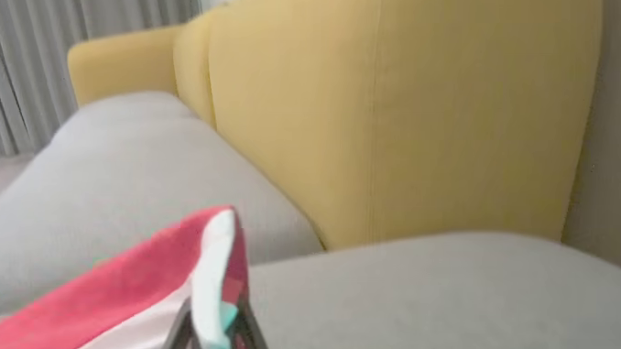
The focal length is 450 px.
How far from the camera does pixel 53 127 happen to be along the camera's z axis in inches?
130.19

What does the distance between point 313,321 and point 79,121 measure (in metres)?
1.761

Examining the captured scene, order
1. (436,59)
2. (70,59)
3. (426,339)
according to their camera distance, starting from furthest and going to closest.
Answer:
(70,59)
(436,59)
(426,339)

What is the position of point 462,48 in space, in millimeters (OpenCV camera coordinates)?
(154, -128, 558)

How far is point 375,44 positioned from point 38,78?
341.5cm

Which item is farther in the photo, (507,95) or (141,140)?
(141,140)

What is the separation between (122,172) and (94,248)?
32.5cm

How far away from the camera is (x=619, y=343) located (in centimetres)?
31.3

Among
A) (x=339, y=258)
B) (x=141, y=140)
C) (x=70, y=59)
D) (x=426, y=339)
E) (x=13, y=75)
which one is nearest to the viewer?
(x=426, y=339)

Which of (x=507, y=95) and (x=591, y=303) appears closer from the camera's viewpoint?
(x=591, y=303)

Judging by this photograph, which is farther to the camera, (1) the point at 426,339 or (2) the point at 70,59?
(2) the point at 70,59

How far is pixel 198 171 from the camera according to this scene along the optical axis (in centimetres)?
83.2

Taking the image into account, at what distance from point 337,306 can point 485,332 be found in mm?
100

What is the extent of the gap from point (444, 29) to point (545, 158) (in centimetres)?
21.2

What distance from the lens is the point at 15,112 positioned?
3.185m

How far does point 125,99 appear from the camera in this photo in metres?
2.293

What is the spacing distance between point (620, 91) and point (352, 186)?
1.053 ft

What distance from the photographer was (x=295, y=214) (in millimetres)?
671

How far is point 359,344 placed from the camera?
29.9 cm

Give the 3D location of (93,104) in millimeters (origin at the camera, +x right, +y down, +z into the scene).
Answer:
(-1093, -371, 2258)

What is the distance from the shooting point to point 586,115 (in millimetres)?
642

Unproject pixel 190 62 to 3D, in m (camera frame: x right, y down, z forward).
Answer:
(-0.474, -0.441, 1.864)

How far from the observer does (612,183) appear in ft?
2.113
